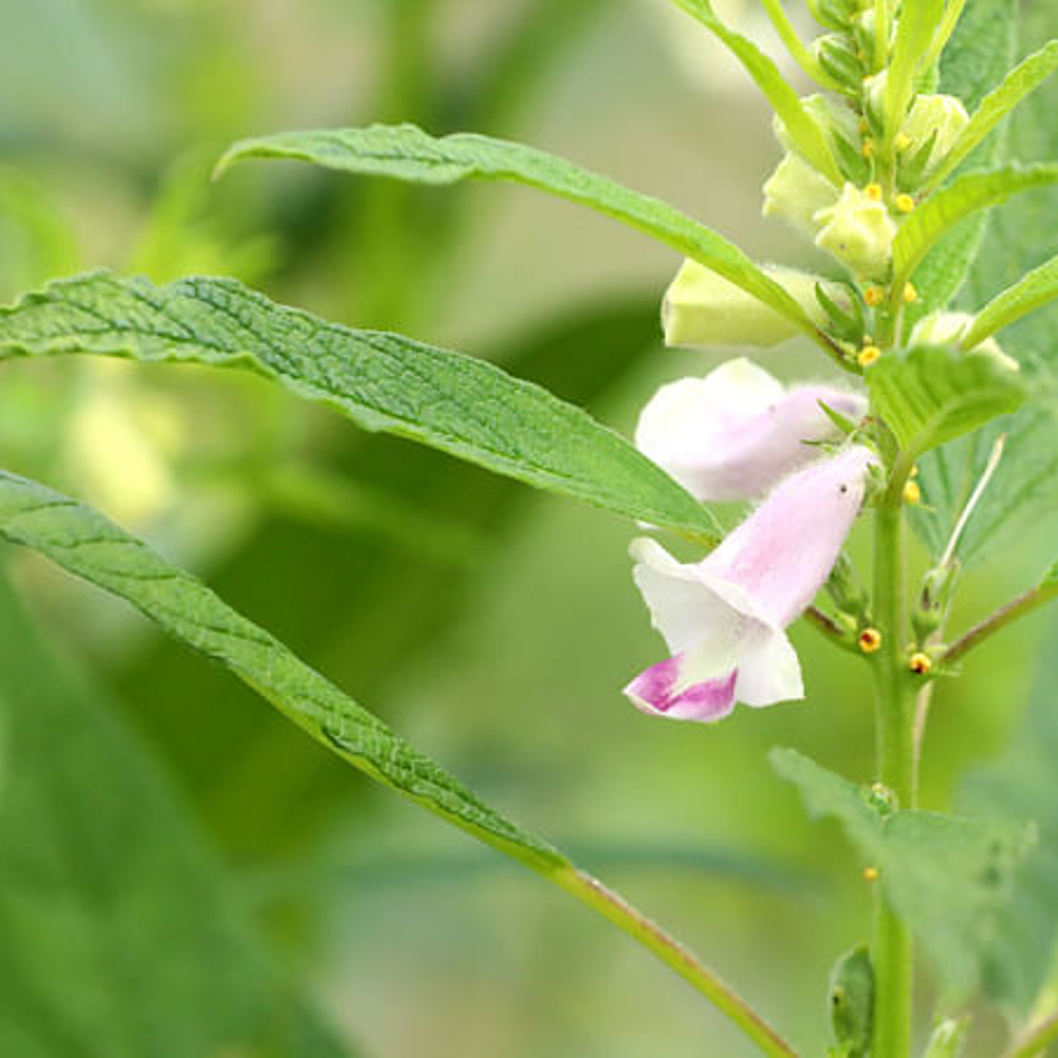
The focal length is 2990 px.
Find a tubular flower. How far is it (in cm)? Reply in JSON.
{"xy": [746, 596], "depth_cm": 29.5}
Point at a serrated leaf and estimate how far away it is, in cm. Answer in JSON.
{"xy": [518, 170], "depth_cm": 26.9}
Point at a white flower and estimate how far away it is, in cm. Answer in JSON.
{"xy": [739, 429], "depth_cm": 32.0}
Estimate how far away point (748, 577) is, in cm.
29.9
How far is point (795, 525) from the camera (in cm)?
29.7
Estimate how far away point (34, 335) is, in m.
0.266
